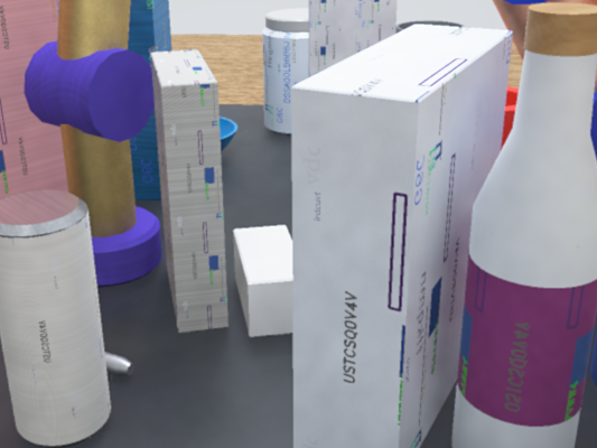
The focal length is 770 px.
Operator: Which is farther out, the spot at pixel x=449, y=395 or the bottle located at x=535, y=266? Return JSON.
Robot: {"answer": "spot at pixel x=449, y=395"}
Operator: Check: the can located at x=48, y=315 nearer than 30 in to camera? Return JSON.
Robot: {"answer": true}
Operator: Of the spot at pixel x=586, y=323 and the spot at pixel x=195, y=131, which one is farther from the camera? Return JSON.
Robot: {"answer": "spot at pixel x=195, y=131"}
Operator: The spot at pixel x=166, y=28 vs the spot at pixel x=462, y=222: is the first one nearer the camera? Return JSON.
Robot: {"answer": false}
Operator: How far apart are the bottle located at x=535, y=266 and the spot at pixel x=449, y=395 in real space, point to point, in inches? No need to be exact. Return JSON.
Robot: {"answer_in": 6}
